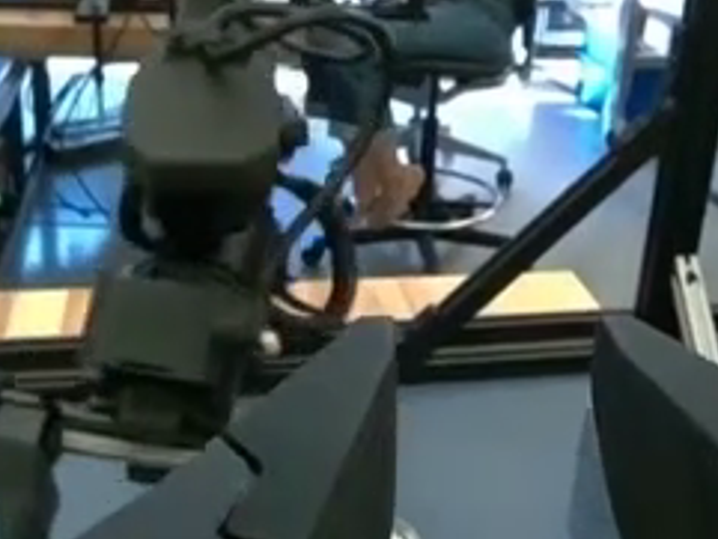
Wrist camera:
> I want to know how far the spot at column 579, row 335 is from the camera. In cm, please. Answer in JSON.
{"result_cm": 85.3}
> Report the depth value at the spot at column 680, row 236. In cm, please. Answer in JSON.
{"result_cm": 78.0}
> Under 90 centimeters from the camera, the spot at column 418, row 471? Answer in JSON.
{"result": true}
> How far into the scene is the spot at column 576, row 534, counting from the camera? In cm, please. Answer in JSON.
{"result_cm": 57.5}
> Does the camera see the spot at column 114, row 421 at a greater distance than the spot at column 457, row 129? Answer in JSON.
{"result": false}
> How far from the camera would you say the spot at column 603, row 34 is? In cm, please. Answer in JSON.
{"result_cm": 395.5}
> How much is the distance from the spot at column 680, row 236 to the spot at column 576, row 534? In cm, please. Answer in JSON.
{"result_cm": 30.6}
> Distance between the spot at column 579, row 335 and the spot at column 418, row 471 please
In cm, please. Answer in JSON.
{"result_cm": 23.3}
